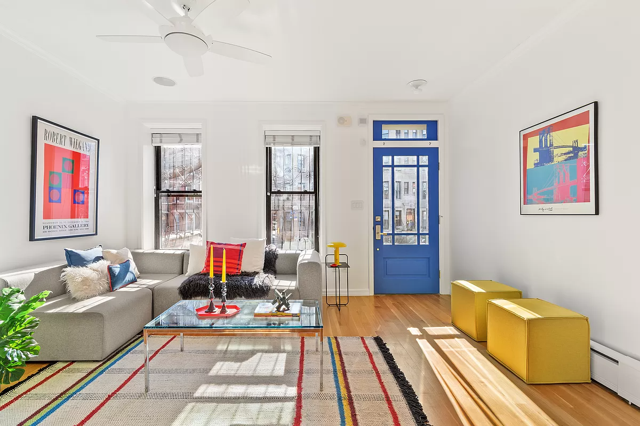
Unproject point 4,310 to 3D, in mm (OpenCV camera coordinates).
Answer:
(-1425, 442, 1528)

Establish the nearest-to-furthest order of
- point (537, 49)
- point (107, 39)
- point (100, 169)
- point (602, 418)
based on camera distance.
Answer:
point (602, 418), point (107, 39), point (537, 49), point (100, 169)

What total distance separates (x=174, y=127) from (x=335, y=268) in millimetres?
2886

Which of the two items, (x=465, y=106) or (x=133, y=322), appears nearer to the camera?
(x=133, y=322)

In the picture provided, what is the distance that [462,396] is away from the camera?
2.04 metres

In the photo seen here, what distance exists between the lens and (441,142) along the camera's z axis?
4.58 m

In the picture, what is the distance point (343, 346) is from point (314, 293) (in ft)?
2.30

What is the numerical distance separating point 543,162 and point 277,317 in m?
2.45

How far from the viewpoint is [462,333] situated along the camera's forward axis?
3094mm

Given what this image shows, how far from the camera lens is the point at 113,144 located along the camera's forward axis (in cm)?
421

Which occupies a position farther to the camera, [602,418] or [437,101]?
[437,101]

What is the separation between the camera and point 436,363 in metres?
2.48

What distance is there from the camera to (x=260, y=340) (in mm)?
2943

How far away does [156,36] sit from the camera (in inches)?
91.0

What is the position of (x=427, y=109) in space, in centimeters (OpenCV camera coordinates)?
(145, -139, 456)

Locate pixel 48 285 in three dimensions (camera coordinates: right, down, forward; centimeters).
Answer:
(-226, 60, 281)

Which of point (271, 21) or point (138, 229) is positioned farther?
point (138, 229)

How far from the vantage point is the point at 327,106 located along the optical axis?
455 centimetres

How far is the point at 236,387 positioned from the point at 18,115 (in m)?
2.94

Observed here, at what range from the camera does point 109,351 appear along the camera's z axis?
8.42 feet

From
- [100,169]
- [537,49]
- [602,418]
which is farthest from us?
[100,169]

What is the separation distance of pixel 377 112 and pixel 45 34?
3532mm

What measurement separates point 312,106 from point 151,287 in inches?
116
